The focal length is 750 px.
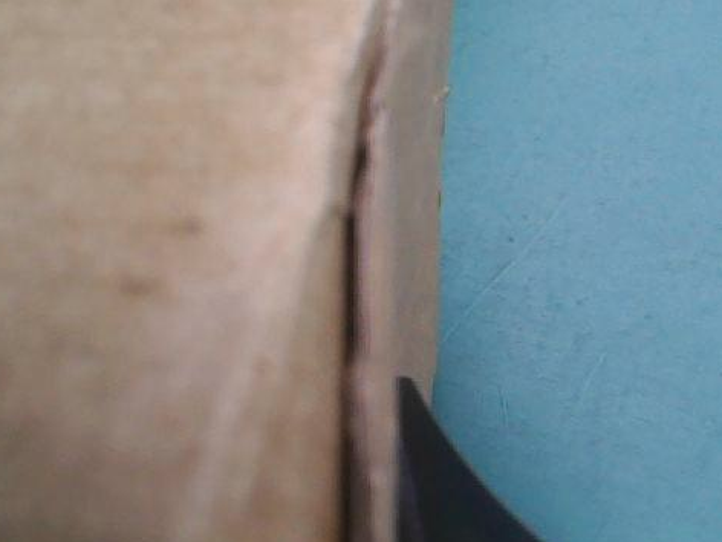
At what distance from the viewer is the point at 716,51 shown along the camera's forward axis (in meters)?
0.27

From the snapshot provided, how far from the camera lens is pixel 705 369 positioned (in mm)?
253

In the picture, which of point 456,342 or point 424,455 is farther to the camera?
point 456,342

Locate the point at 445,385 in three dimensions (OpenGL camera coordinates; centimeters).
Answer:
(2.9, -3.9, -26.0)

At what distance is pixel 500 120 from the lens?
27.7 centimetres

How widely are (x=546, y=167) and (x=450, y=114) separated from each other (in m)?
0.04

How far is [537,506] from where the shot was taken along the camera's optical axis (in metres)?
0.25

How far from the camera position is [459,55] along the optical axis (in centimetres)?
28.4

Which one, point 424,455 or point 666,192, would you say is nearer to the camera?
point 424,455

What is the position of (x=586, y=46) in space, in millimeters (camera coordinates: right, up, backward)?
(84, 83, -280)

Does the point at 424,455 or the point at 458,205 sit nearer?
the point at 424,455

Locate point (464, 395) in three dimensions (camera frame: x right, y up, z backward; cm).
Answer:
(3.5, -4.2, -25.9)

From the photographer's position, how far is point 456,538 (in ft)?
0.25

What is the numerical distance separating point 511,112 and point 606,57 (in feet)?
0.13

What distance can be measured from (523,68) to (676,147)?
0.201ft

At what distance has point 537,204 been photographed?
0.884ft

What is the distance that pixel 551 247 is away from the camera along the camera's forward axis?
0.872 feet

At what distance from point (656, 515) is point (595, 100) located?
142mm

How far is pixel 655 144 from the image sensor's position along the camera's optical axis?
0.27 m

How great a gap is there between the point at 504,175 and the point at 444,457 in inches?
7.54

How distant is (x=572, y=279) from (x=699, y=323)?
4.3cm
